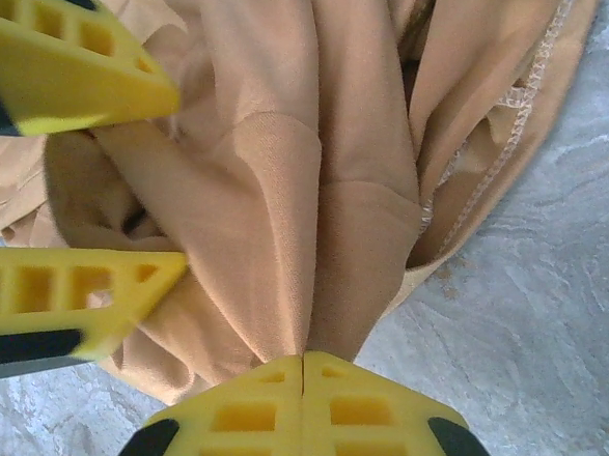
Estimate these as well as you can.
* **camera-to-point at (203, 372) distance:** 0.109 meters
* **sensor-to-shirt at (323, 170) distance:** 0.113 meters
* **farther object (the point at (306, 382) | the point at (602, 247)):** the point at (602, 247)
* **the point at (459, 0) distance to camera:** 0.117 meters
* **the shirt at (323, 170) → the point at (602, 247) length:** 0.082 meters
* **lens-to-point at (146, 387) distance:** 0.136 meters
